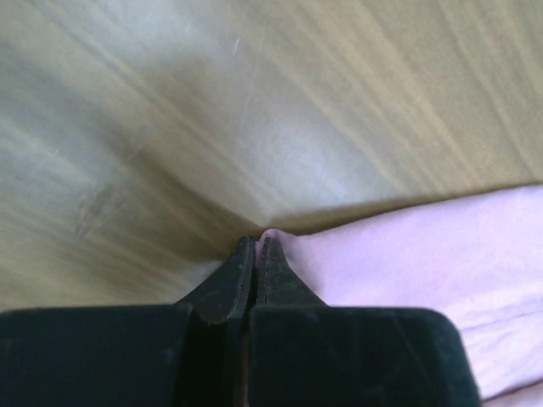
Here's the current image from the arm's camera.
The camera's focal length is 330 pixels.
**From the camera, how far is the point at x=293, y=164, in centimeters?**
Somewhere near 14.5 centimeters.

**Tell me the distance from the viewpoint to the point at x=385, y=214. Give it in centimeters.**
The point at x=385, y=214 sits about 17.0 centimeters away.

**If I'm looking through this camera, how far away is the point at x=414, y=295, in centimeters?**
Roughly 19.3 centimeters from the viewpoint.

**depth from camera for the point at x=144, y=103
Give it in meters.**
Looks like 0.119 meters.

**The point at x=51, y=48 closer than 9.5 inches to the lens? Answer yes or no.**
yes

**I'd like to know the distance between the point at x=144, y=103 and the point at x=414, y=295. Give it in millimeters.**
Straight line: 173 millimeters.

